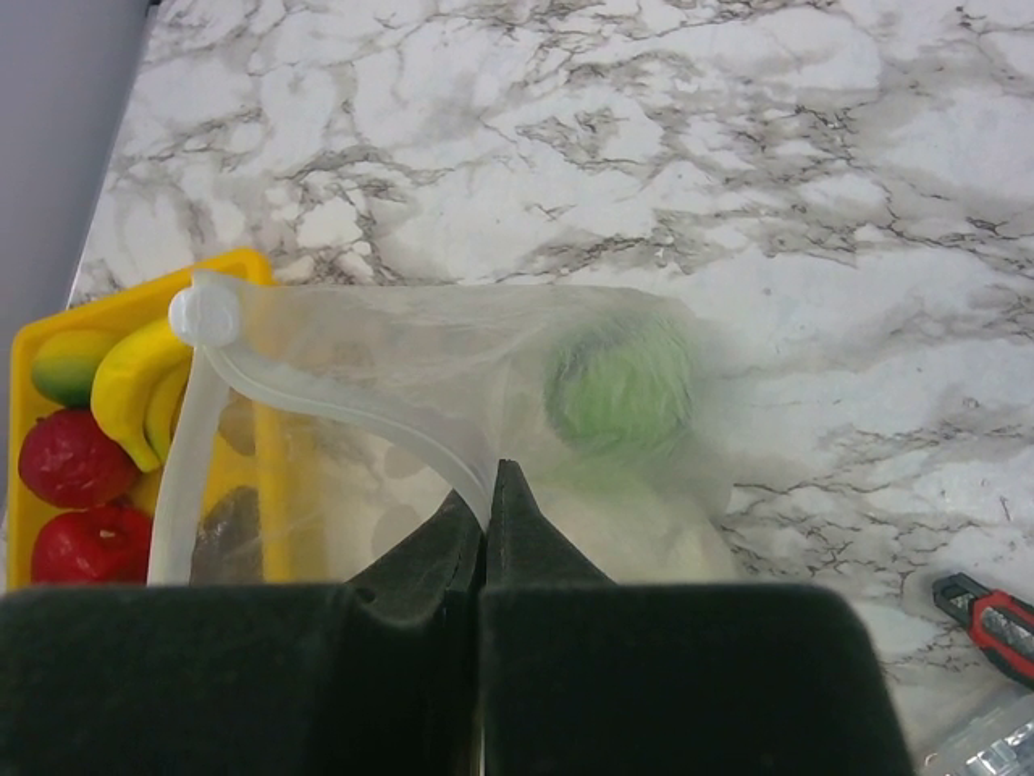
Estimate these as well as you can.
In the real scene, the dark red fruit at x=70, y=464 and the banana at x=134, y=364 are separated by 10cm, point to point.
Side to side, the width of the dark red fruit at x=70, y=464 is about 7cm.
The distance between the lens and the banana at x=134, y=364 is 43cm.
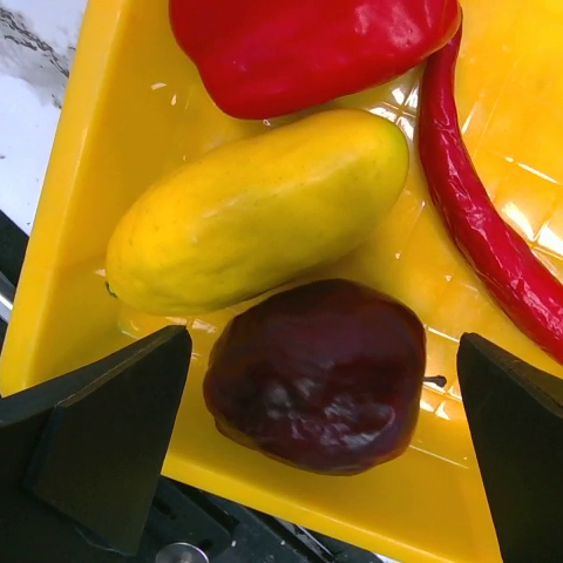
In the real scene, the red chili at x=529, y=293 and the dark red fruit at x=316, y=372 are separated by 9cm, point to point.
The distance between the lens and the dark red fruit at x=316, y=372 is 15cm.
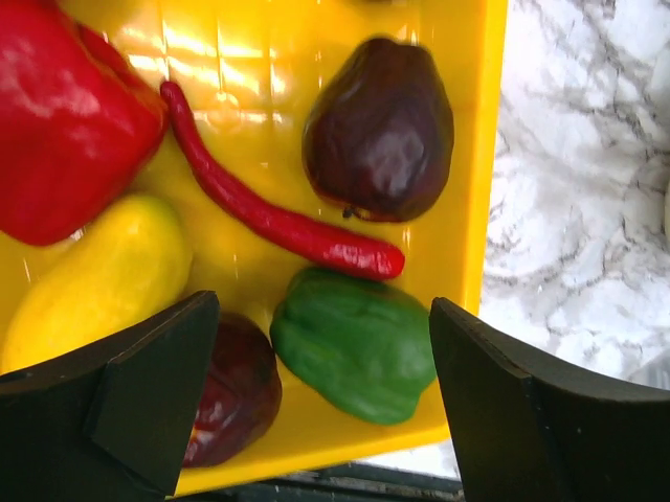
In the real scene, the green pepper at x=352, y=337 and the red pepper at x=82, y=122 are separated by 15cm, point to point.
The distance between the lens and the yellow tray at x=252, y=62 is 21cm.
